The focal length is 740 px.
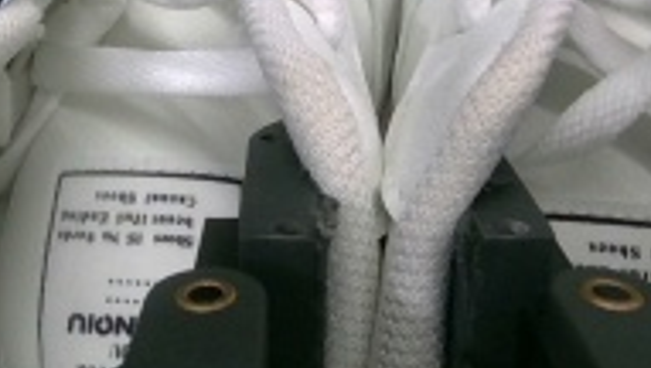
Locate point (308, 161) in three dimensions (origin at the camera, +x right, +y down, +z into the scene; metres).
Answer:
(-0.002, -0.003, 0.093)

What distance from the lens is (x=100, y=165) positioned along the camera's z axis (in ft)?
0.410

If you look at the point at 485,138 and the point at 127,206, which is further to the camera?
the point at 127,206

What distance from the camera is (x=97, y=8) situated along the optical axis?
0.466 ft

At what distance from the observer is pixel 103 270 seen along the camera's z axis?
11.5 centimetres

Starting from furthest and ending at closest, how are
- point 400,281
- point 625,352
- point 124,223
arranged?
point 124,223 > point 400,281 > point 625,352

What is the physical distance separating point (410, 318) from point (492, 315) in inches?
0.42

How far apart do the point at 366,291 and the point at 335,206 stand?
1.1cm

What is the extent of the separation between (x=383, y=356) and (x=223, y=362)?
31 millimetres

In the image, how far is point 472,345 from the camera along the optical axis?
8.1 centimetres

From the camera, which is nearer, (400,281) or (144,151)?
(400,281)

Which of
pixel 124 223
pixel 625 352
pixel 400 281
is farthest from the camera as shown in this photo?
pixel 124 223

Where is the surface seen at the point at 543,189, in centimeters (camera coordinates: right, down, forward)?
(3.2, 0.1, 11.1)

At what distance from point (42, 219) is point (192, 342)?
0.069 m

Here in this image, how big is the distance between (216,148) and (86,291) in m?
0.032

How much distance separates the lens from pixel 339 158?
9.1cm

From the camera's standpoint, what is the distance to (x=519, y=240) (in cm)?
7.8

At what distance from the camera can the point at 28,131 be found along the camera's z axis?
5.22 inches

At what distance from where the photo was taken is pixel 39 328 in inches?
4.47

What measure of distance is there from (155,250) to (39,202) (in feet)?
0.083

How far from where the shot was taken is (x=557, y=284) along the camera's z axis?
0.245 ft

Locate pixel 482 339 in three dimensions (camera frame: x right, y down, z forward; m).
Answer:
(0.017, 0.016, 0.080)
